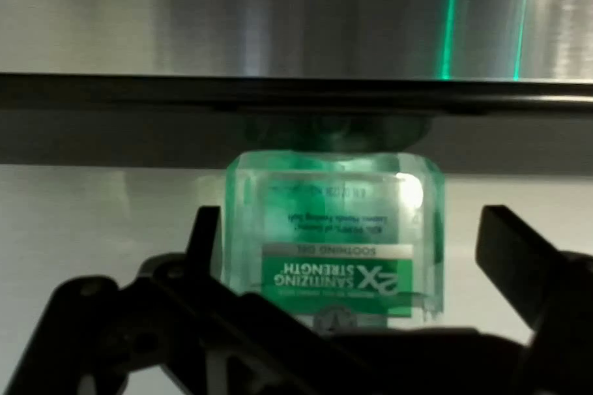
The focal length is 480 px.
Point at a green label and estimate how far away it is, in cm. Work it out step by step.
Location: (354, 276)
Edge pixels: (262, 278), (412, 280)
Apparent size = √((412 − 262)² + (280 − 278)²) = 150 px
Physical size ≈ 4.5 cm
Depth = focal length × physical size ÷ apparent size = 480 × 4.5 ÷ 150 = 14.4 cm
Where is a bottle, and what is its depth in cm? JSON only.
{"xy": [333, 237], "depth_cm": 14.7}
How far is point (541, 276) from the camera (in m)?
0.13
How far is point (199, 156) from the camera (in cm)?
17.9
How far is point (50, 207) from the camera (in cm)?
24.5
